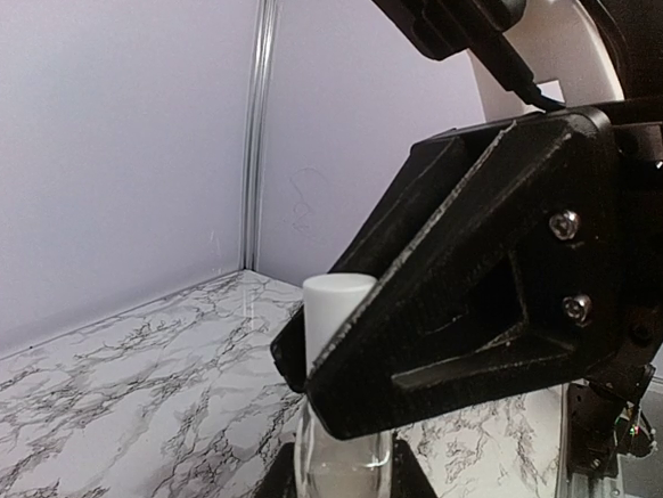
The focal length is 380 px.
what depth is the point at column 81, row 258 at The estimated depth of the point at column 81, row 258 from the camera is 56.1cm.
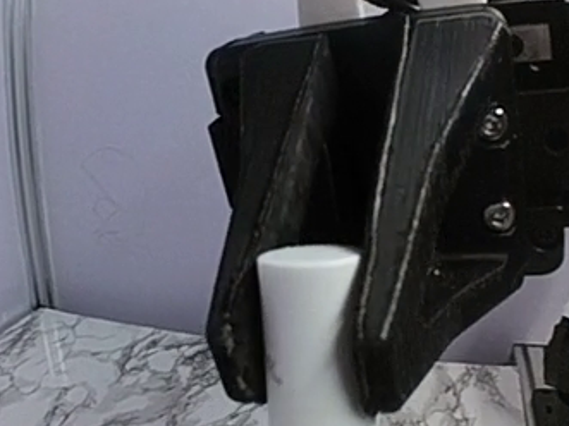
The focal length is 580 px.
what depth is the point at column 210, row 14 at The estimated depth of the point at column 210, row 14 from the camera is 71.4cm.
